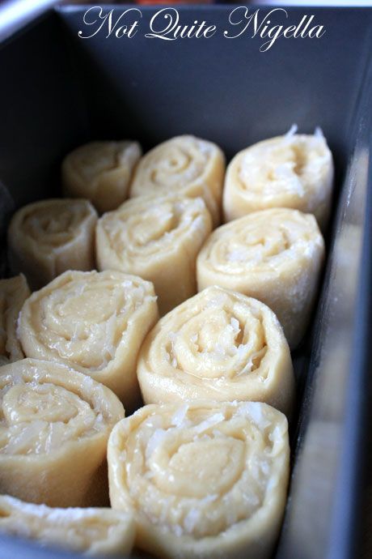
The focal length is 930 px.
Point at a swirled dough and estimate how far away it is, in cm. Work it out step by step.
Location: (217, 353)
Opposite edges: (141, 353), (289, 353)
Size in the image = 289 - 141 = 148 px
Actual size ≈ 5.5 cm
Distance from the camera = focal length × actual size / size in the image = 930 × 5.5 / 148 = 34.6 cm
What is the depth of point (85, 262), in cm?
41.5
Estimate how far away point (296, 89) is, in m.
0.44
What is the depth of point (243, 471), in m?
0.30
